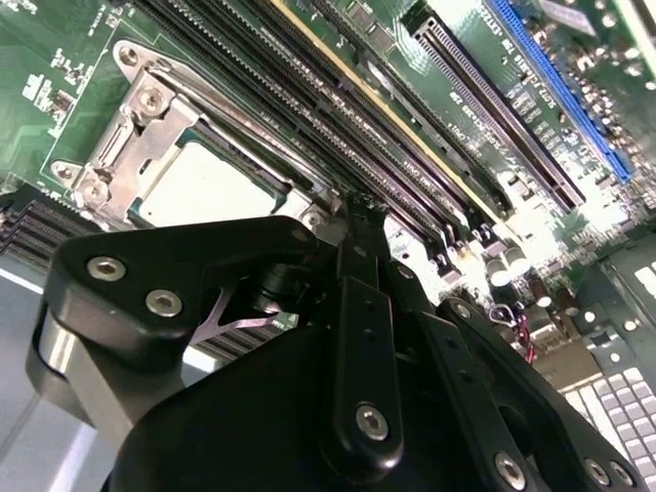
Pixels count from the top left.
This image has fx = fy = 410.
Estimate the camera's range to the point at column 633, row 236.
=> The depth is 0.167 meters.
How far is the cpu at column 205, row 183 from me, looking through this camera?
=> It's 0.146 meters away.
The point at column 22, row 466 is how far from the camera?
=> The depth is 0.146 meters.
